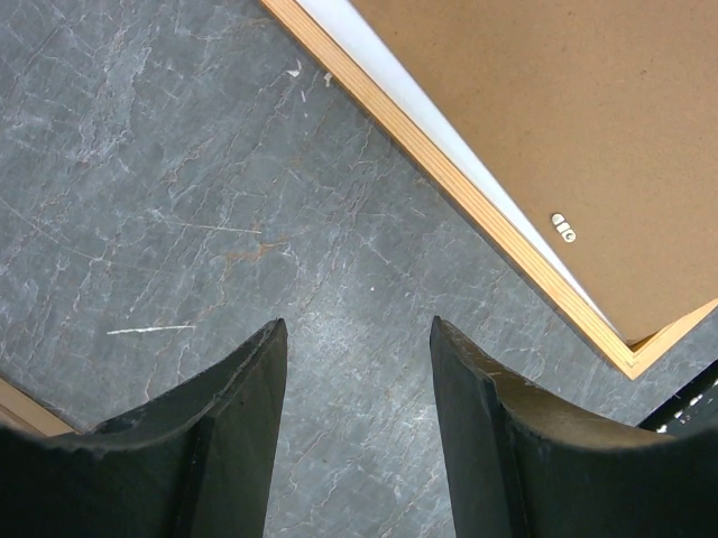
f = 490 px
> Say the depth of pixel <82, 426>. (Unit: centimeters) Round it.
39 cm
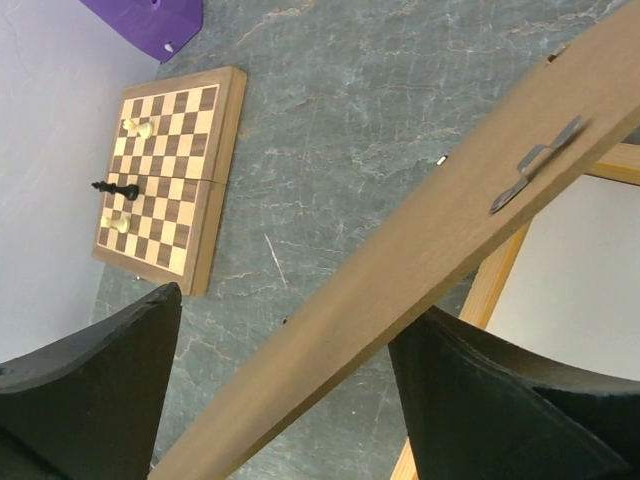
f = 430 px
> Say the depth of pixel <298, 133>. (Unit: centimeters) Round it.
47 cm
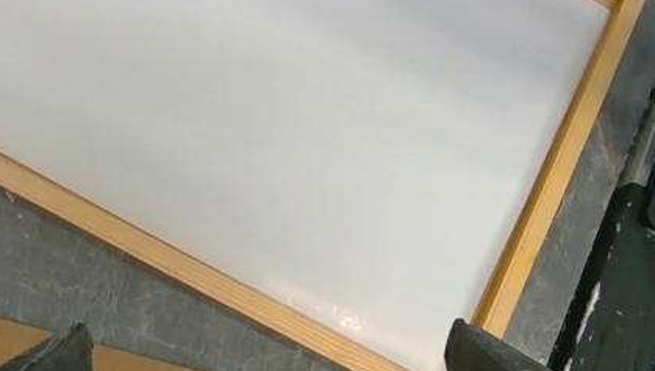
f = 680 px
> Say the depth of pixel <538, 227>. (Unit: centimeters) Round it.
45 cm
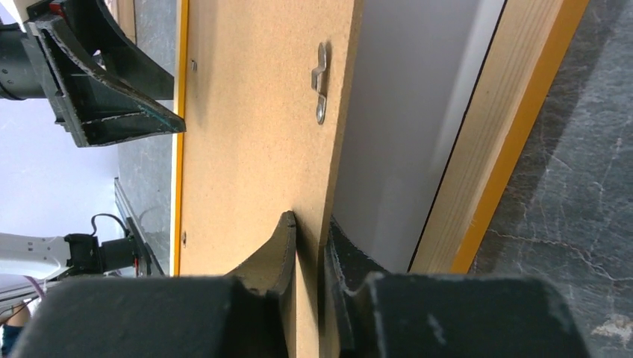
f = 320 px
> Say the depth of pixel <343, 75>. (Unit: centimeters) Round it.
10 cm
